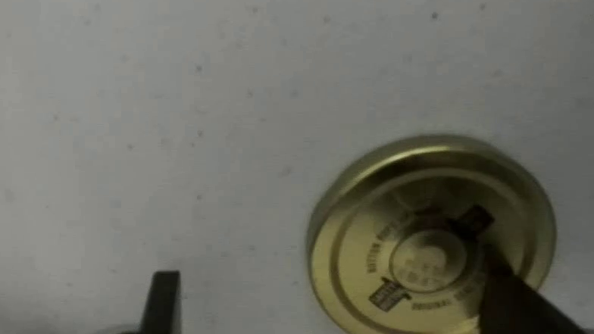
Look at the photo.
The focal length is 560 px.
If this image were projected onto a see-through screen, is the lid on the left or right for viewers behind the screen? Left.
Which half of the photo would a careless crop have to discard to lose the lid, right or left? Right.
